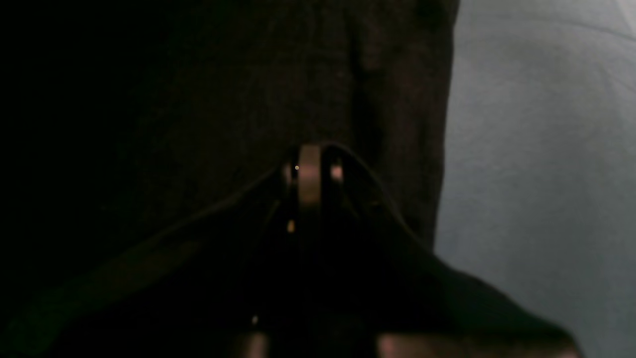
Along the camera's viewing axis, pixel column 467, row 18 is 20.3 cm out.
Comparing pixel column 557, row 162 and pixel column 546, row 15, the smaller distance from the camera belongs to pixel column 557, row 162.
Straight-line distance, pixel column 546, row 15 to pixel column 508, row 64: 5.4 cm.
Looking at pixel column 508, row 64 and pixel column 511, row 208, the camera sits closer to pixel column 511, row 208.
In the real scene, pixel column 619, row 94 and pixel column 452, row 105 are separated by 10.9 cm, point to point.
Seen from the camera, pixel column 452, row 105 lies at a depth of 18.6 cm.
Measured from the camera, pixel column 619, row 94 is 17.7 cm away.
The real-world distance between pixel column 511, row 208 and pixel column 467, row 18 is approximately 14.4 cm.
